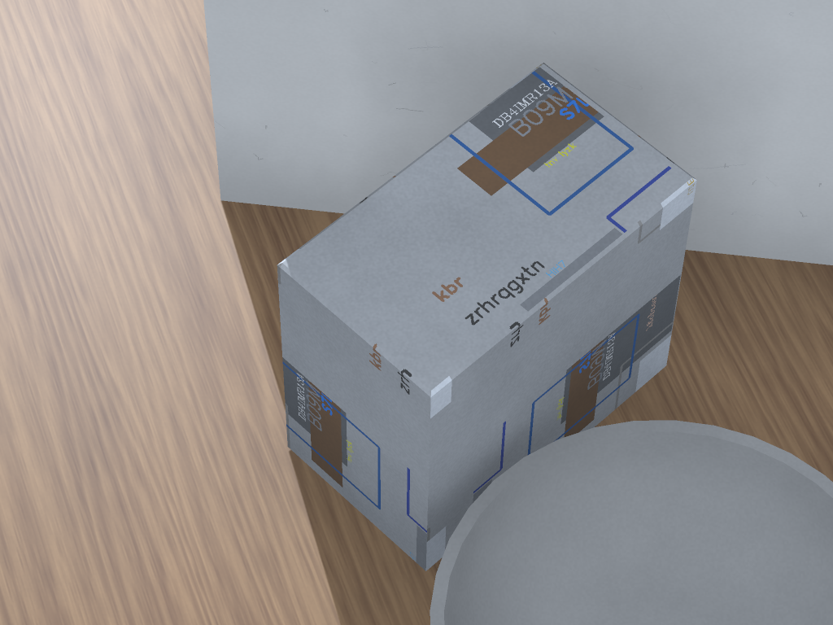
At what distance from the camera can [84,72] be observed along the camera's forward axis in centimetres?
66.0

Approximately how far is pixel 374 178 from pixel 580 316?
92mm

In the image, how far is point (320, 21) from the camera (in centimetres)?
57.7

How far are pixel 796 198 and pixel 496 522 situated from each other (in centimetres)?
11.5

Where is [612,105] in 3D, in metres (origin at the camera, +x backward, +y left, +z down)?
(-0.588, -0.046, -0.048)

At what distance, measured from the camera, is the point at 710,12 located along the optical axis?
0.56 m

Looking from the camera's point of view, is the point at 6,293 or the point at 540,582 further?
the point at 6,293

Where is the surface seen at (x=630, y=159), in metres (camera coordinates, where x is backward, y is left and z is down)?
(-0.551, -0.046, -0.033)

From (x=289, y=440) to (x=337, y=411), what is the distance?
0.118 ft

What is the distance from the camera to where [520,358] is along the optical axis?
0.54 m

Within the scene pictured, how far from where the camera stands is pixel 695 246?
0.63 meters

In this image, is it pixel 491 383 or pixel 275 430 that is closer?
pixel 491 383

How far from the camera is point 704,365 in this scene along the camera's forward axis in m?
0.61

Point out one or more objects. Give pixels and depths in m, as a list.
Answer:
- box (481, 307): 0.528 m

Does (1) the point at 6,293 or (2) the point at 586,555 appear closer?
(2) the point at 586,555

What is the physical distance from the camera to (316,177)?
0.62 m

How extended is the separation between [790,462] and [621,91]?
0.09 meters

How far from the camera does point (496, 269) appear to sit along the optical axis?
0.53 meters
